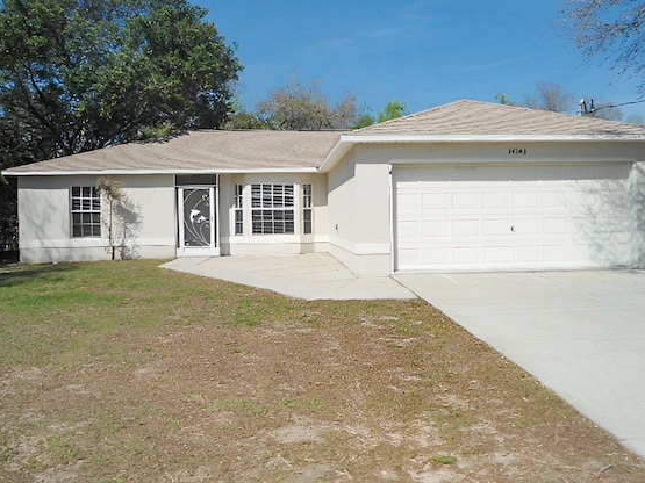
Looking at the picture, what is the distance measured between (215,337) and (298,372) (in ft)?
6.05

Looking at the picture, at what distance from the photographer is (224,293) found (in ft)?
33.8

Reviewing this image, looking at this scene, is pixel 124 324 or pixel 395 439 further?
pixel 124 324

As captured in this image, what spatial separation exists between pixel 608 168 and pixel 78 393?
1189cm

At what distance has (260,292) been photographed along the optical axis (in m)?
10.4

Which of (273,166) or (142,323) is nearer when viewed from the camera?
(142,323)

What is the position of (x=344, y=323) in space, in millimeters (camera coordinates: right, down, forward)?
(306, 1134, 7560)

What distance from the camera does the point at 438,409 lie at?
434cm

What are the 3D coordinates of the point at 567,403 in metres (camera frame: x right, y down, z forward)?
(1.98, 1.31, 4.37)

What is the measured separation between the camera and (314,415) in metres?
4.28

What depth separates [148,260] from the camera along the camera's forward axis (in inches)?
670

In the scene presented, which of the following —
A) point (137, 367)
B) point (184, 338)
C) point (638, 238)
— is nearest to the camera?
point (137, 367)

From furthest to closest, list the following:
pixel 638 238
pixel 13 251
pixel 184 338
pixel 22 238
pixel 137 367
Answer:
pixel 13 251 → pixel 22 238 → pixel 638 238 → pixel 184 338 → pixel 137 367

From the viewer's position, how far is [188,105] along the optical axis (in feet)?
83.4

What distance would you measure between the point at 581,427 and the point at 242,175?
592 inches

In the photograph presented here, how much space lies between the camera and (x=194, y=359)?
231 inches

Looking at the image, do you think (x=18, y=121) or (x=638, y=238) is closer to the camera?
(x=638, y=238)

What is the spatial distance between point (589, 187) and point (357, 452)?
10872mm

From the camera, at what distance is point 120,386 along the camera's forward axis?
4996 mm

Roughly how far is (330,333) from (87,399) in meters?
3.13

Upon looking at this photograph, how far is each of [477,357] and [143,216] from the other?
14114 mm

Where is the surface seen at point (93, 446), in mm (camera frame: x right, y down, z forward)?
(-1570, 1408, 3760)

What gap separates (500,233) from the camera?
12318 millimetres
